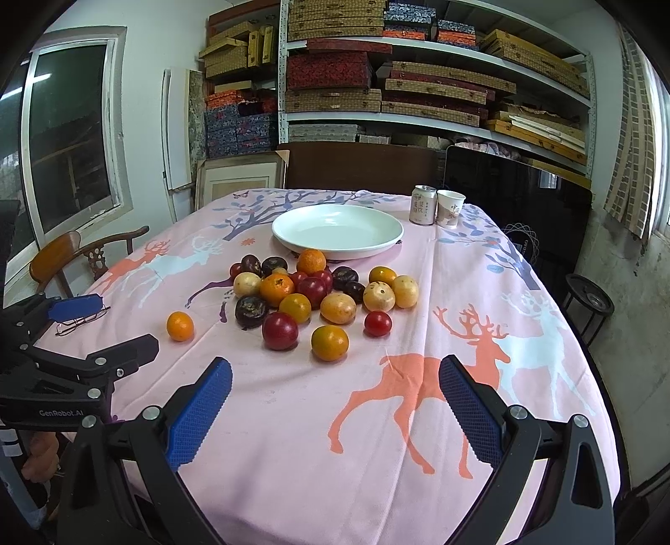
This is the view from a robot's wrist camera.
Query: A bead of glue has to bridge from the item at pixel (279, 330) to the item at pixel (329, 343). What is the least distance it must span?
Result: Approximately 1.9 centimeters
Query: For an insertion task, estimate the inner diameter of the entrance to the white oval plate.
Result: Approximately 24.3 centimeters
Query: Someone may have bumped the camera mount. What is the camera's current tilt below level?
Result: Approximately 30 degrees
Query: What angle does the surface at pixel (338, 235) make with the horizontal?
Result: Approximately 1 degree
